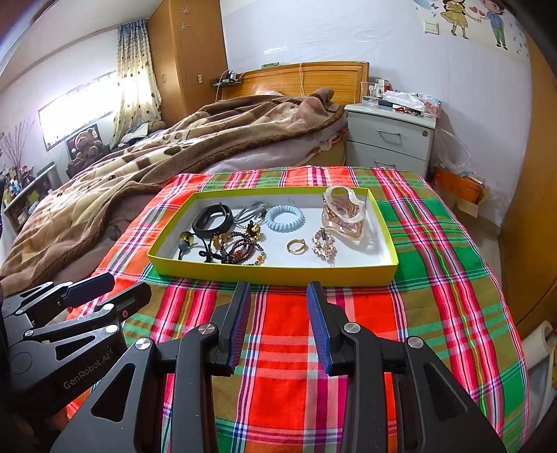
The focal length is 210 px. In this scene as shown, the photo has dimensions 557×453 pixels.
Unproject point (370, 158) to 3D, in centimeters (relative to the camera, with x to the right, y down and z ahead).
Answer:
(41.4, -33.4, 84.1)

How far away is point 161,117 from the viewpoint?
2005 mm

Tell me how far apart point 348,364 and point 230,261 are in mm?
193

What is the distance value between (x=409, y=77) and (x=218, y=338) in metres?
1.426

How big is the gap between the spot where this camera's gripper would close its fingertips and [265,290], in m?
0.084

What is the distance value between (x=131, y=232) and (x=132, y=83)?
8.169 ft

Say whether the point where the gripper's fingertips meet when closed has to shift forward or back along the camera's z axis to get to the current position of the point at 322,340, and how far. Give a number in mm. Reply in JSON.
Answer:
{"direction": "back", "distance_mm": 53}

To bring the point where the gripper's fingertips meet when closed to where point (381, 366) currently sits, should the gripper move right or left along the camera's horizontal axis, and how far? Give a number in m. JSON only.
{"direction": "right", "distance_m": 0.033}

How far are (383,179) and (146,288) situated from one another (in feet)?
1.335

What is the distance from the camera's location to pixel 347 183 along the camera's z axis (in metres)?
0.362

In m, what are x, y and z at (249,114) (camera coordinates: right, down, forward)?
(-0.151, -0.648, 1.032)

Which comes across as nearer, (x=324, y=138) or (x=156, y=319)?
(x=156, y=319)

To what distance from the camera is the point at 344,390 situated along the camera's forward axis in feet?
0.422

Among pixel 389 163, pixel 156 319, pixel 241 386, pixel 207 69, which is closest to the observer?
pixel 241 386

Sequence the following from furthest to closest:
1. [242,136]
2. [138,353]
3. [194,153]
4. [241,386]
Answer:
[242,136] → [194,153] → [241,386] → [138,353]

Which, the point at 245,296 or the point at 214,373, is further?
the point at 245,296

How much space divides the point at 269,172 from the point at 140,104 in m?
2.473

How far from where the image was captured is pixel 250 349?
0.544ft

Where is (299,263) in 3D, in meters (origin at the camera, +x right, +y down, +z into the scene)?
(0.025, 0.032, 0.235)

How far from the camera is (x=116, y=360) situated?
6.9 centimetres

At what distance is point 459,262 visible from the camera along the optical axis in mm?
199

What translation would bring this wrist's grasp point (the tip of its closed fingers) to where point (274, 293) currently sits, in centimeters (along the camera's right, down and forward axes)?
(-0.4, 2.2, 7.7)

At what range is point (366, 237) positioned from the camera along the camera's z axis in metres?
0.255

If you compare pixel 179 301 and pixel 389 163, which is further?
pixel 389 163

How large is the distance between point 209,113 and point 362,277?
1.488 meters

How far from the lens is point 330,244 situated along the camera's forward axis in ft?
0.816

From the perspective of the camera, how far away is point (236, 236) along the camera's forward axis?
27.9cm
